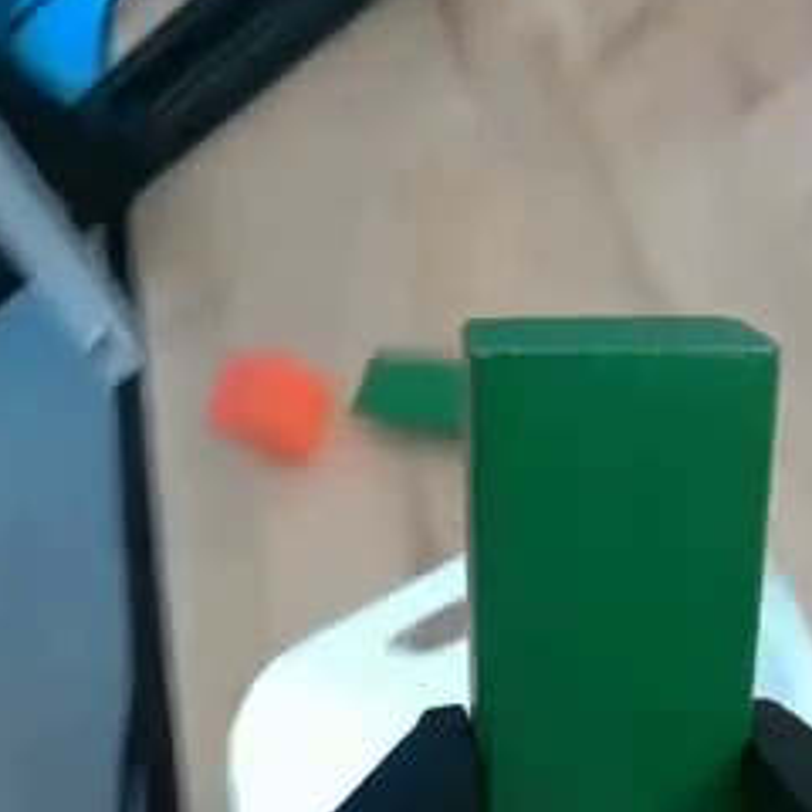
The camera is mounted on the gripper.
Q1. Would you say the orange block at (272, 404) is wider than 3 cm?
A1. Yes.

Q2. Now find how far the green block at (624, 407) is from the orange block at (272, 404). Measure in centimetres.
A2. 32.9 cm.

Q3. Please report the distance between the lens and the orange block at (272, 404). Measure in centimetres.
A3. 39.9 cm.

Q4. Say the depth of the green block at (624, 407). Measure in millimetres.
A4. 85 mm.

